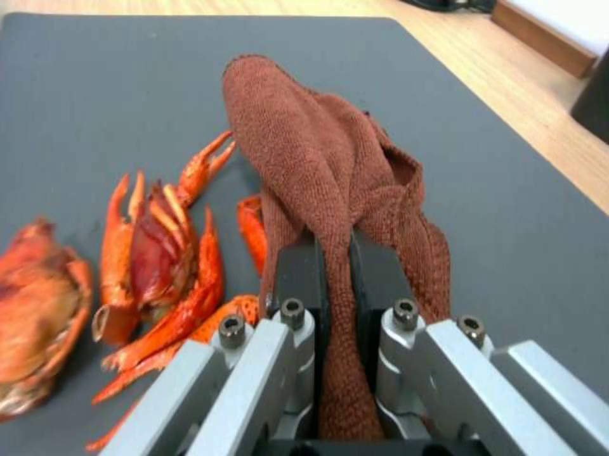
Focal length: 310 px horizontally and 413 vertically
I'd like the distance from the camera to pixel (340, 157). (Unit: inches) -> Roughly 5.7 inches.
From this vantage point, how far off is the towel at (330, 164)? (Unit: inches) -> Roughly 5.5 inches.
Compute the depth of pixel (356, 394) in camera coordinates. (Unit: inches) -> Roughly 3.7 inches.
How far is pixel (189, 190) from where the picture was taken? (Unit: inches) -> Roughly 7.0 inches.
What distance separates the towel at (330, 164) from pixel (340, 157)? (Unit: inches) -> Roughly 0.3 inches.
